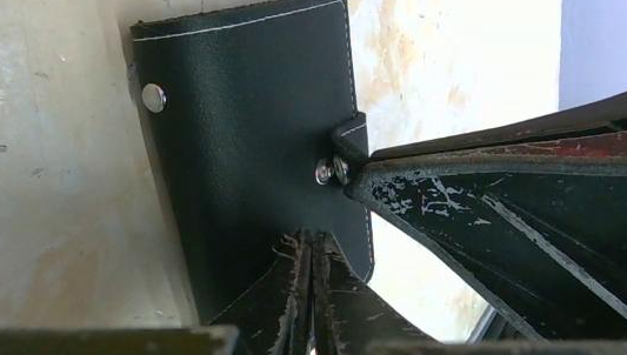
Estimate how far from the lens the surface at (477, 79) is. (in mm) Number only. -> 321
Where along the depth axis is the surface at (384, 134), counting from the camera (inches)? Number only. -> 8.8
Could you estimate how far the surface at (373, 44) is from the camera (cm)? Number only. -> 21.0
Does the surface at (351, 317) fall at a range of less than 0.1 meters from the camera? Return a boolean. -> True
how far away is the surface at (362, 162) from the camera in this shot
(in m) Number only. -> 0.150
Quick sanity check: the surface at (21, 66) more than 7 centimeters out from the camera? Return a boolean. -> True
